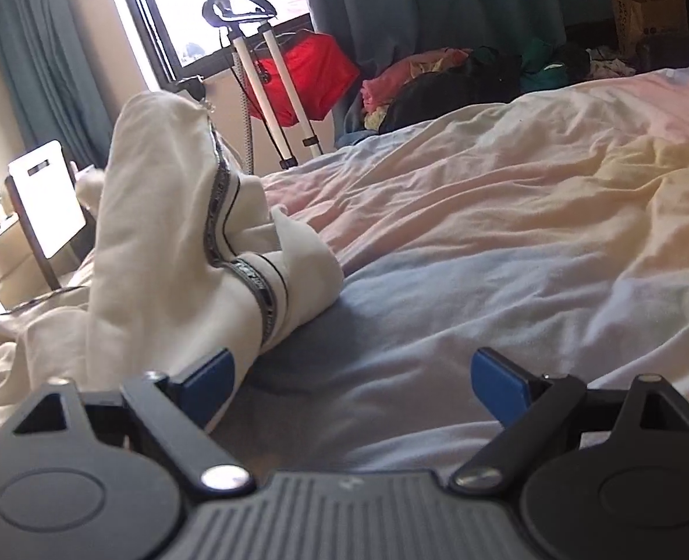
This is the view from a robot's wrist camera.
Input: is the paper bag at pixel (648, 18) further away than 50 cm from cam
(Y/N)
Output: Y
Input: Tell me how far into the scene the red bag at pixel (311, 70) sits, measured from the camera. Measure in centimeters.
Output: About 131.0 cm from the camera.
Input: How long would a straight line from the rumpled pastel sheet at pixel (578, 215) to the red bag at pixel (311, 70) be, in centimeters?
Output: Straight line: 118.2 cm.
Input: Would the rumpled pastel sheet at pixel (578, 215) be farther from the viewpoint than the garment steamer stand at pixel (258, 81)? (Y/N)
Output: N
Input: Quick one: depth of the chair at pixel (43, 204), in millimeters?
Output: Close to 1279 mm.
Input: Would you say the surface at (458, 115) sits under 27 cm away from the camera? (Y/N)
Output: N
